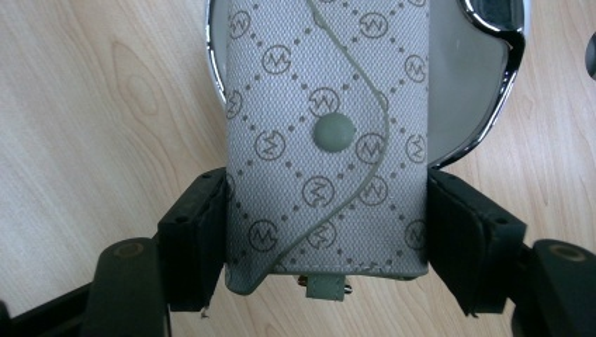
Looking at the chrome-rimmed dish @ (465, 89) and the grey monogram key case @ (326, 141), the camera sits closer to the grey monogram key case.
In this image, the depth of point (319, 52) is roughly 0.080m.
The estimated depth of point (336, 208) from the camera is 0.079m.
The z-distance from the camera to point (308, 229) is 0.079m.
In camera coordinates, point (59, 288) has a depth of 0.184m.
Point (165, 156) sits 0.190m from the camera.
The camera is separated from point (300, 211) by 0.079m.
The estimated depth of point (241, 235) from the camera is 0.080m.
